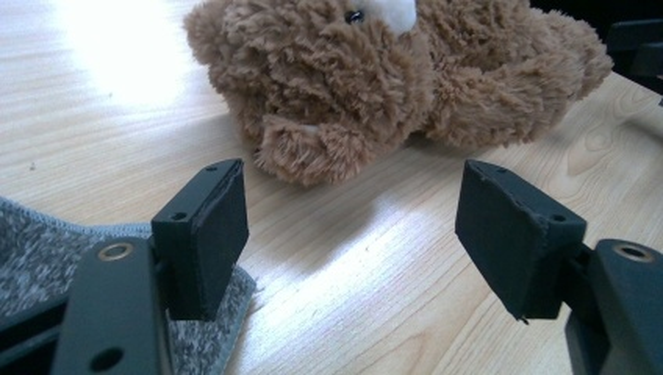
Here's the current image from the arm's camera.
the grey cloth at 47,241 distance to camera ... 16.0 centimeters
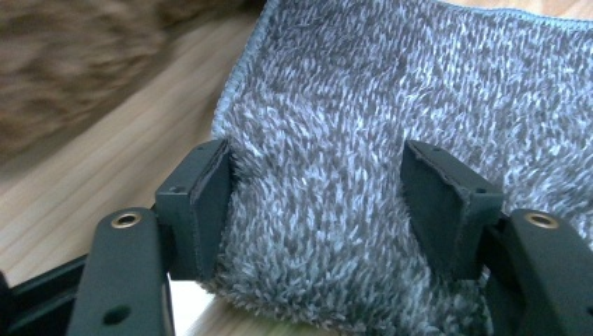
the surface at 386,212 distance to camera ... 8.8 centimeters
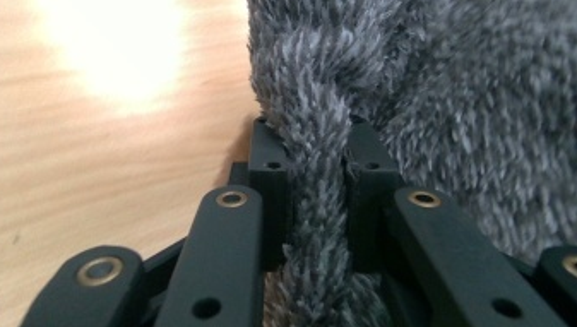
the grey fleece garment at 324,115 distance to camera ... 9.2 centimeters
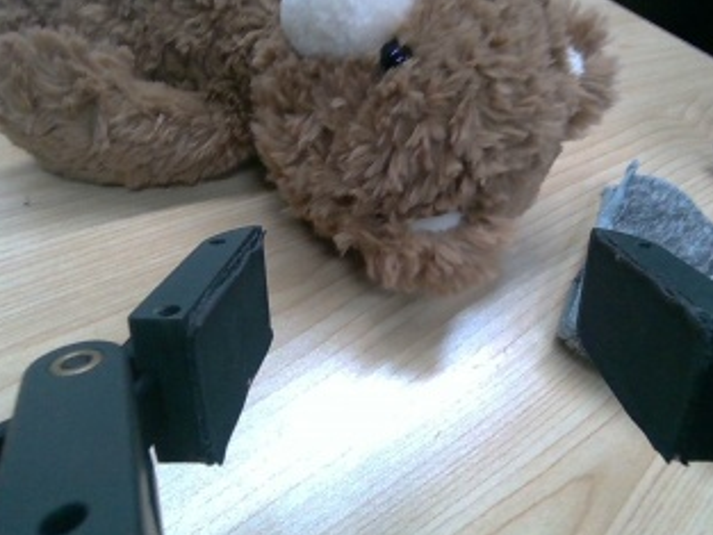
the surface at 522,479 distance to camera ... 15.9 centimeters
